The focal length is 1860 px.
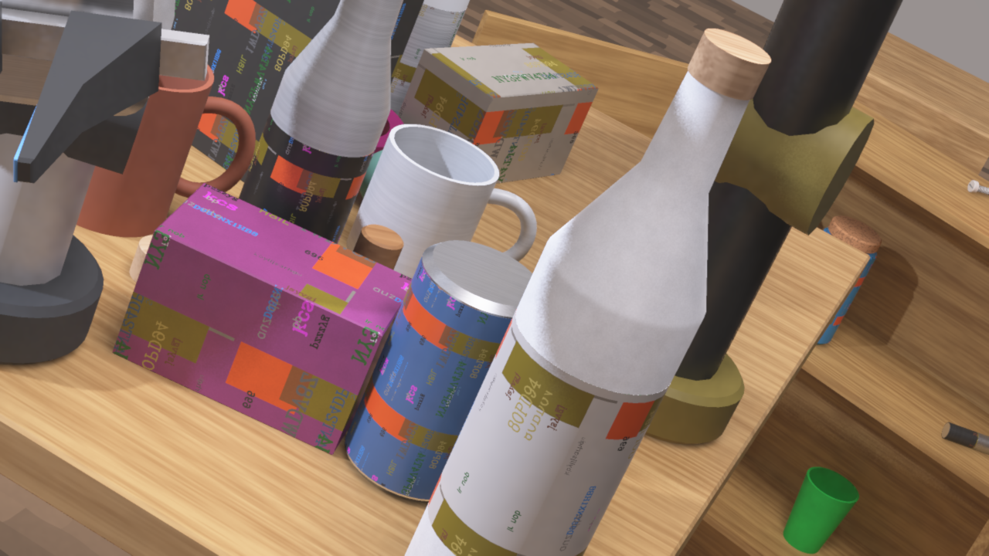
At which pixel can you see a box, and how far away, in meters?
(260, 316), 0.930 meters

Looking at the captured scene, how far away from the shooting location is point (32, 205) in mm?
889

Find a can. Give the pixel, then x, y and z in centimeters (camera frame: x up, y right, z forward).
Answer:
(433, 366), at (-4.3, -2.9, 90.6)

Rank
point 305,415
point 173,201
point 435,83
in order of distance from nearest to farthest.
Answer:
point 305,415, point 173,201, point 435,83

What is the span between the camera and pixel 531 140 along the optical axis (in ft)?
4.371

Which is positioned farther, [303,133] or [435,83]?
[435,83]

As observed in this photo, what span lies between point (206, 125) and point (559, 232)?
43.8cm

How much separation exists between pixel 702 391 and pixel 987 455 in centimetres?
123.7

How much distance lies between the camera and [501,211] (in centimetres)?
129.5

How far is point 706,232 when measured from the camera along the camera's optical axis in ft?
2.614

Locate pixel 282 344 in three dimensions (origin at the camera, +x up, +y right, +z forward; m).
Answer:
(-0.033, -0.106, 0.933)

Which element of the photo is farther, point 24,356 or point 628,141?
point 628,141

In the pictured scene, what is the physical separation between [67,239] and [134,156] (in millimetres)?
126

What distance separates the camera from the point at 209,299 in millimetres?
932

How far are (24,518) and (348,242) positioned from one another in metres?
1.266

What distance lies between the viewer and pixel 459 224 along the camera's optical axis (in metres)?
1.126

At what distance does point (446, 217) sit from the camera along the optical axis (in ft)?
3.671

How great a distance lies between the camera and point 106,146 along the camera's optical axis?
869 millimetres

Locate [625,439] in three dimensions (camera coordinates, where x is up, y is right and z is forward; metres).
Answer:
(-0.071, 0.058, 0.819)
